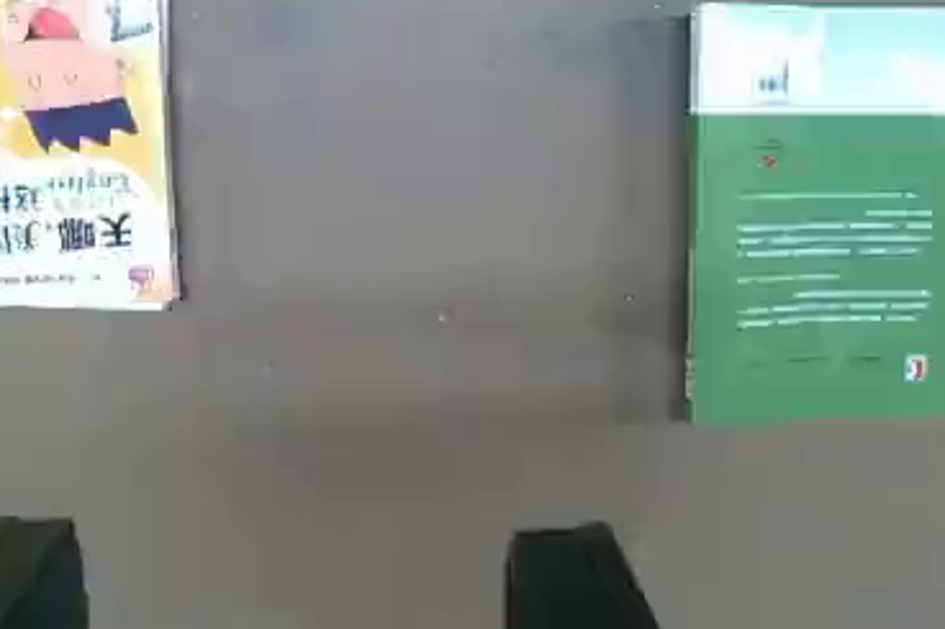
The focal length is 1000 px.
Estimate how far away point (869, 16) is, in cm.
56.4
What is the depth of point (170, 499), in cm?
61.8
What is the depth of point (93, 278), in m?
0.577
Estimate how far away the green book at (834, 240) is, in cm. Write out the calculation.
Actual size ≈ 23.6 cm
Opposite edges: (833, 415), (836, 10)
Apparent size = sqrt((836 - 833)^2 + (415 - 10)^2) = 405 px
Depth = focal length * actual size / apparent size = 1000 * 23.6 / 405 = 58.3 cm
